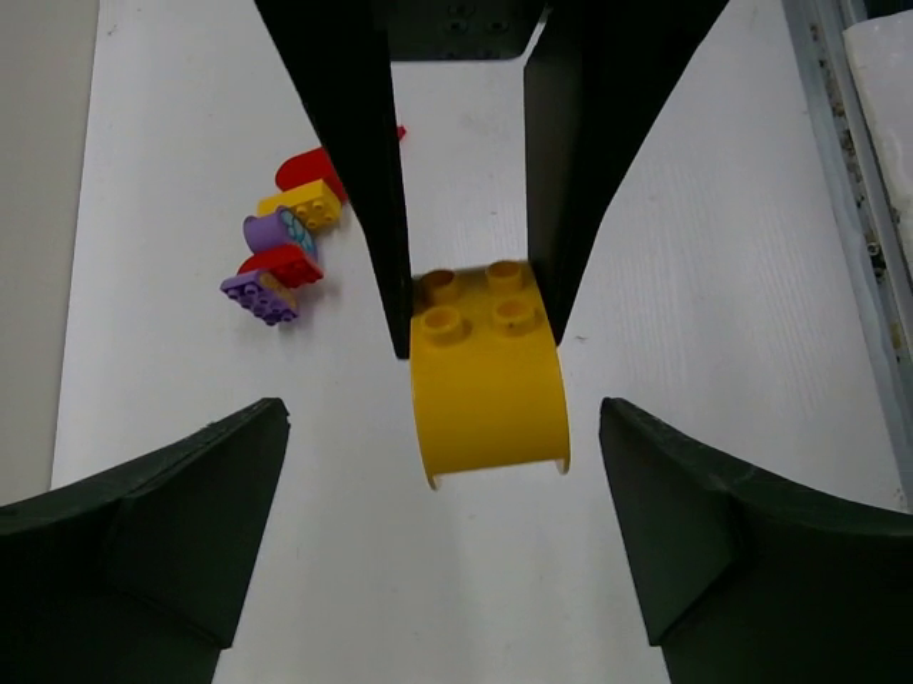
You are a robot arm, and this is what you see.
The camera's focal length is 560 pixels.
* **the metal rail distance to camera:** 377 millimetres
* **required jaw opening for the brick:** 32 millimetres
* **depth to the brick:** 119 millimetres
